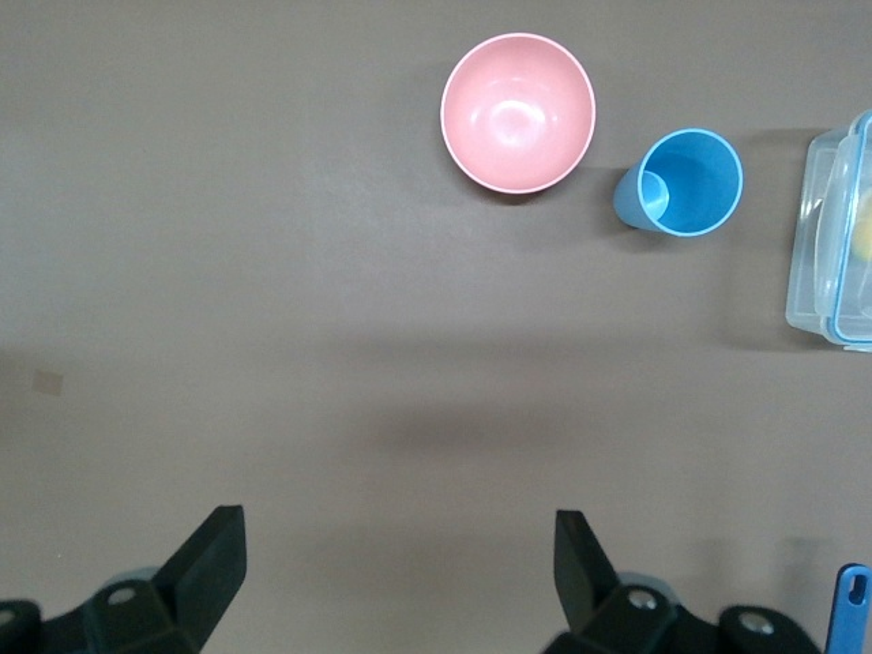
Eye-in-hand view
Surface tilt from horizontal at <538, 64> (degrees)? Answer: 53
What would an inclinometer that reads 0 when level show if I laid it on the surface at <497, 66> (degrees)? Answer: 49
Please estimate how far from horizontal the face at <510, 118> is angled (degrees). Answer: 7
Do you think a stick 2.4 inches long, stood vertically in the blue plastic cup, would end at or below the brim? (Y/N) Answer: Y.
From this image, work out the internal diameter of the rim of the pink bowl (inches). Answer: 5.0
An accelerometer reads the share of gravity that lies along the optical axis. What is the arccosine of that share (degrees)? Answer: 7
